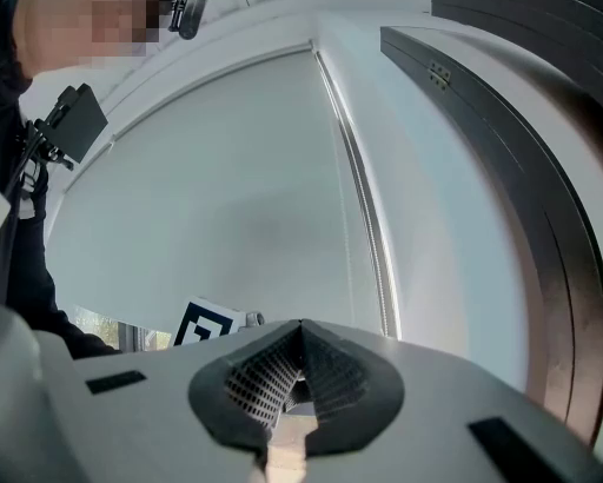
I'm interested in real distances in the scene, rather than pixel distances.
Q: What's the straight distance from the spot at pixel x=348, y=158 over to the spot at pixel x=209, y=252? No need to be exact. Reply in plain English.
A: 48 centimeters or so.
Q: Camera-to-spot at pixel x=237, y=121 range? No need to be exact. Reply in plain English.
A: Approximately 61 centimeters.
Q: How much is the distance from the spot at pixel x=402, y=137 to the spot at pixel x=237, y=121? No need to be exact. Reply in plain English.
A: It's about 66 centimeters.
